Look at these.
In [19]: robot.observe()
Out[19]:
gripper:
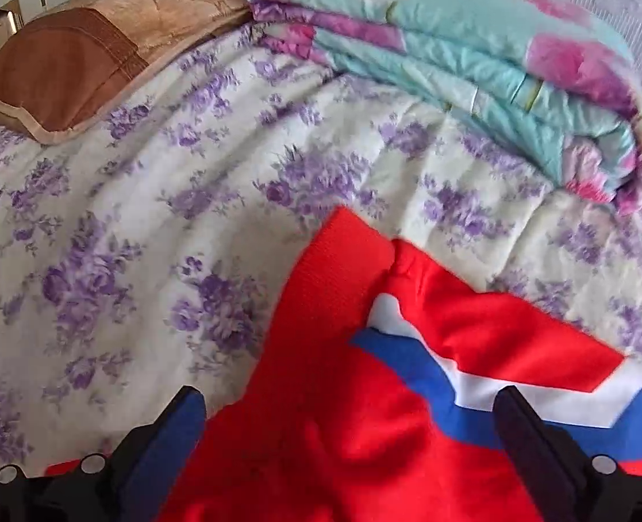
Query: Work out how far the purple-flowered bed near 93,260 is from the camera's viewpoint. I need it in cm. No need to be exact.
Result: ~17 cm.
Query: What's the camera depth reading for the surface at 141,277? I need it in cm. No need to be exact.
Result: ~17 cm.
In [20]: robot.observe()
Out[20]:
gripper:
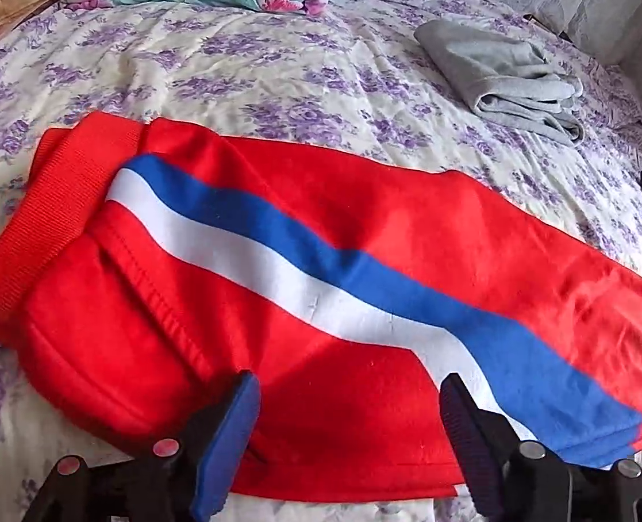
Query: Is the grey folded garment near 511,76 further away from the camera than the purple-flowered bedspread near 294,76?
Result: Yes.
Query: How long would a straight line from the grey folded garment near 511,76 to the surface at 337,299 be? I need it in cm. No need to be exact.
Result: ~40 cm.
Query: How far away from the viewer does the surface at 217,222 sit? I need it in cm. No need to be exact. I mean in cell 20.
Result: ~13 cm.
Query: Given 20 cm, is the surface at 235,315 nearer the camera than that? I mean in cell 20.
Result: Yes.
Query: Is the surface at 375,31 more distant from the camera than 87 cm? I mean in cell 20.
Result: No.
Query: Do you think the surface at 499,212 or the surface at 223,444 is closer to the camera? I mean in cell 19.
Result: The surface at 223,444.
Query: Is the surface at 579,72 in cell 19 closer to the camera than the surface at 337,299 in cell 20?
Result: No.
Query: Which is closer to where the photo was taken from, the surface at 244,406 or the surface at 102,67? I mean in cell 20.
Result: The surface at 244,406.
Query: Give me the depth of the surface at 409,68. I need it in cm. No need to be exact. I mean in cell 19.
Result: ~28 cm.
